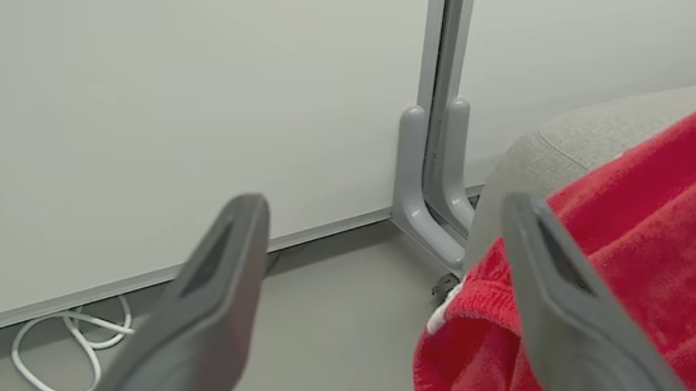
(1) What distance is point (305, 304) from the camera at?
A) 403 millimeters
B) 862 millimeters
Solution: B
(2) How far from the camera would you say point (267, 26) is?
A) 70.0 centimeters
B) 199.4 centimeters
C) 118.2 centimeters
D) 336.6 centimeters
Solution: A
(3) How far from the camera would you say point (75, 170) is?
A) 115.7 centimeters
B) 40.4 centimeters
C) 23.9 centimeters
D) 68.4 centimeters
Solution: D
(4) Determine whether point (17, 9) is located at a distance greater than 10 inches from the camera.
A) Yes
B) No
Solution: A
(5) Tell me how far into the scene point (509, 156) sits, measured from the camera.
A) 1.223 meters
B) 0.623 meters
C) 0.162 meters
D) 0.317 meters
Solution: B
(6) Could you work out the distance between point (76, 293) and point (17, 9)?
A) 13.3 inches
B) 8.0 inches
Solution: A
